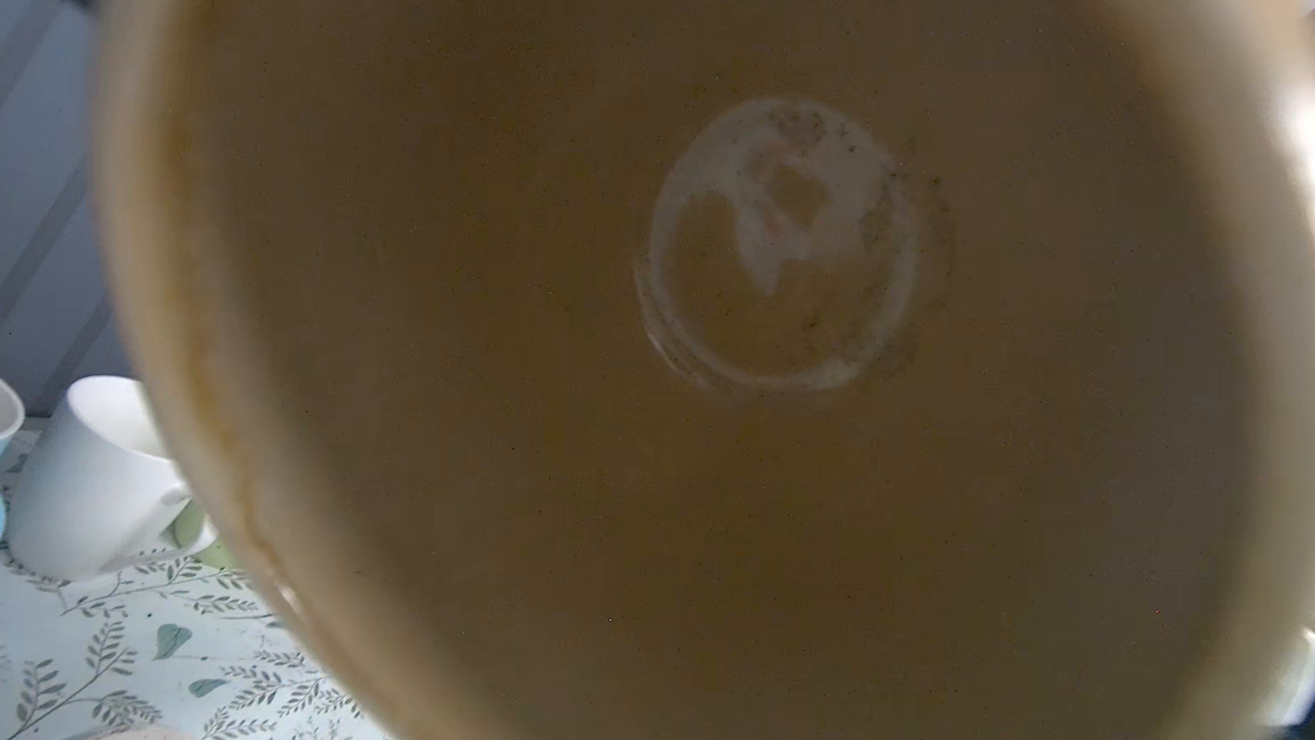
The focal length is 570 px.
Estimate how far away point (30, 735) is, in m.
0.280
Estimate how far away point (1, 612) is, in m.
0.313
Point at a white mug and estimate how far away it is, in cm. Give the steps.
Position in the image: (103, 490)
Edges: (50, 419), (126, 566)
Apparent span = sqrt((126 - 50)^2 + (566 - 419)^2) = 165 px
Real span: about 9.9 cm
Distance from the camera = focal length * real span / apparent span = 570 * 9.9 / 165 = 34.2 cm
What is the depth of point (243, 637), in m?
0.404
